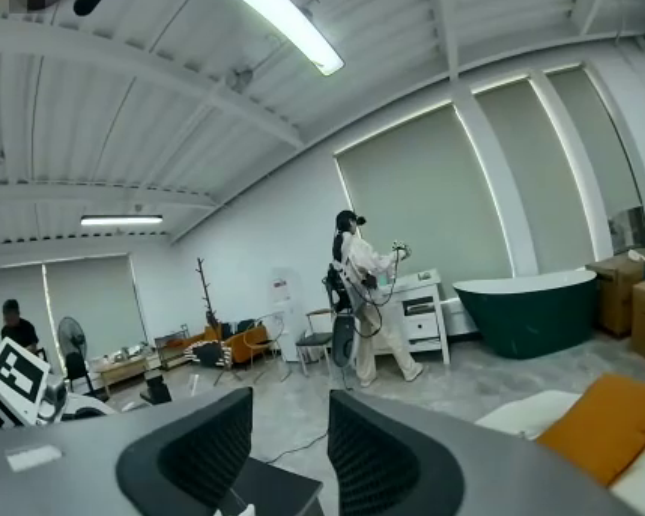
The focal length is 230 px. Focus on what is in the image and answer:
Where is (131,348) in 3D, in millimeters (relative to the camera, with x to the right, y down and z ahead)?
(-3592, 1670, 3215)

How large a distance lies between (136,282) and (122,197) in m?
2.149

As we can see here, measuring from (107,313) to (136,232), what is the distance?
5.501 feet

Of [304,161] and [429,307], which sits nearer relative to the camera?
[429,307]

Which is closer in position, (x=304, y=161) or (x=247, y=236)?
(x=304, y=161)

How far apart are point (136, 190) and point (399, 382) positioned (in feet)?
11.986

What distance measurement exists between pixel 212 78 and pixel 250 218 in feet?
6.886

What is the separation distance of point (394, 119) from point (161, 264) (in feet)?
15.490

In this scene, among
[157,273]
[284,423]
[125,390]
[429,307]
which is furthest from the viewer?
[157,273]

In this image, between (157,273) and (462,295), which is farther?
(157,273)

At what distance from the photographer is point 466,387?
135.9 centimetres

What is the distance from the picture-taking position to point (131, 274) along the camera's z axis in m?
3.601

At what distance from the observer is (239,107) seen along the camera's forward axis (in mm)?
1738

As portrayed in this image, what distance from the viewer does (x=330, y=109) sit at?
2.382 meters

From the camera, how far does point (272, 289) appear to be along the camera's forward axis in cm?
289.8

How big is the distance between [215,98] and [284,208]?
67.77 inches

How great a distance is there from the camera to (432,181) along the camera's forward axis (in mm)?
2328

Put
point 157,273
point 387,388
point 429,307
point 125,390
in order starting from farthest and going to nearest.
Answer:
point 157,273 → point 125,390 → point 429,307 → point 387,388

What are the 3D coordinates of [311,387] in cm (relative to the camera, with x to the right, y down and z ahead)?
(-7.9, 124.4, 199.0)

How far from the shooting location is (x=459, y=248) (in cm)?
224.0

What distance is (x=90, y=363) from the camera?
247.2cm

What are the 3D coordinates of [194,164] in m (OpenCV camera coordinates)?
(-1.564, -1.207, 2.509)

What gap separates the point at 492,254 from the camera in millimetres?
2087
